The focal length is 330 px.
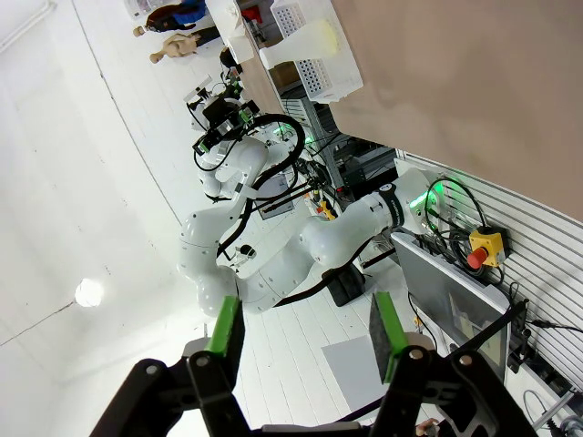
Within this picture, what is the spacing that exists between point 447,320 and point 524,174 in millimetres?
805

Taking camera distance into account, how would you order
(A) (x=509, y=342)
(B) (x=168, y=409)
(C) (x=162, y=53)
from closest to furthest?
(B) (x=168, y=409) → (A) (x=509, y=342) → (C) (x=162, y=53)

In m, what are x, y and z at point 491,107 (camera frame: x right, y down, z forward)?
(0.264, -0.152, 0.369)

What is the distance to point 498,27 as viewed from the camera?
28.2 cm

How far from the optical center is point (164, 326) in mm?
3870

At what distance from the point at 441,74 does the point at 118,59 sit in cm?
421.2

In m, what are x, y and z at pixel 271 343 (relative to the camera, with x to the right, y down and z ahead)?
(-0.223, 1.199, 3.077)

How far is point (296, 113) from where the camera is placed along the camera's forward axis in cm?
199.0

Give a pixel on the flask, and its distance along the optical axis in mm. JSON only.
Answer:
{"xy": [305, 38], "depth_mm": 661}

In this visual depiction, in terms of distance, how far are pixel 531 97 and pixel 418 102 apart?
9.92 inches

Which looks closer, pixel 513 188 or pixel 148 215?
pixel 513 188

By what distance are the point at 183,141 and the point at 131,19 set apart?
5.903ft

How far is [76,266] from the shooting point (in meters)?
4.135

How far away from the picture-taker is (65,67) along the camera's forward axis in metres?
3.170

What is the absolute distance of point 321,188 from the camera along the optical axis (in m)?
2.147

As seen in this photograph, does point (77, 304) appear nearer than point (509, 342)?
No

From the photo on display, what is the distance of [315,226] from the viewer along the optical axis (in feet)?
2.779

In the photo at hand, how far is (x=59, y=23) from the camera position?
2903mm
